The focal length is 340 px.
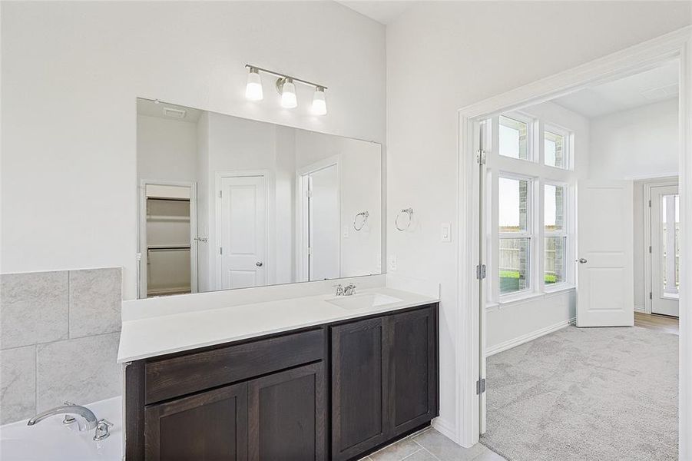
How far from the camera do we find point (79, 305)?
64.2 inches

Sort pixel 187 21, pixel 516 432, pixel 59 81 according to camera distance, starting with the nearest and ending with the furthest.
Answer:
pixel 59 81
pixel 187 21
pixel 516 432

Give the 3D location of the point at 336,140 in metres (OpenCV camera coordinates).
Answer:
(-0.07, -0.67, 2.56)

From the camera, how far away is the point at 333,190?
8.50 ft

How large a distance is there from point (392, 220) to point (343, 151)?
666mm

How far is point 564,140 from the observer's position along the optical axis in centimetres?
503

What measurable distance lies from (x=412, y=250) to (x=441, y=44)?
1.45 meters

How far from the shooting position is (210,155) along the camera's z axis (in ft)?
6.77

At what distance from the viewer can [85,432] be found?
60.6 inches

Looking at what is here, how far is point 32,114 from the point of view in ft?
5.08

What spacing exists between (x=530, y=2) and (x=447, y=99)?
652mm

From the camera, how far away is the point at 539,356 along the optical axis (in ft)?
11.7

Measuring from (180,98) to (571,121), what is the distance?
17.5 ft

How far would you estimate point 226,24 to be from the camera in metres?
2.06

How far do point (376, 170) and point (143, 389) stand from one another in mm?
2082

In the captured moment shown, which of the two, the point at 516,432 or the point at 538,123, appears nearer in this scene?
the point at 516,432

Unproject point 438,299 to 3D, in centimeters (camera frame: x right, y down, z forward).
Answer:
(63, 47, 232)

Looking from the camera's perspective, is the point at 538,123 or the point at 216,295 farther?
the point at 538,123

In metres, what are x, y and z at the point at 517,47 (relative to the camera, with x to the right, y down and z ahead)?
(0.95, -1.02, 1.89)

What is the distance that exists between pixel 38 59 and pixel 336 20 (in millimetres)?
1829

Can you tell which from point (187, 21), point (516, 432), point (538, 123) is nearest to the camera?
point (187, 21)

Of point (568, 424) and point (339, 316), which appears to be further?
point (568, 424)

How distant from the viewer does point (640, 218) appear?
17.8 ft
